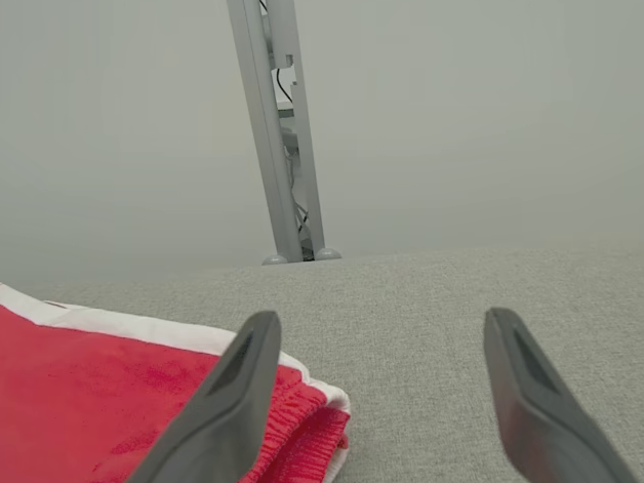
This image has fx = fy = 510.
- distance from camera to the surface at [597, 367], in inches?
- That's 10.3 in.
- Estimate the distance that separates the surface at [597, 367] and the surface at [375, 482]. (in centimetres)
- It's about 14.4 cm.
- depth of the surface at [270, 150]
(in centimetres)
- Its depth is about 69.3 cm.
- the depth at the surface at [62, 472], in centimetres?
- I'd estimate 20.9 cm.
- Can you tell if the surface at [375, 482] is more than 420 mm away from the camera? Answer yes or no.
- No
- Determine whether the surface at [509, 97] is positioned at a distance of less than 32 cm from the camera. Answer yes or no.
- No
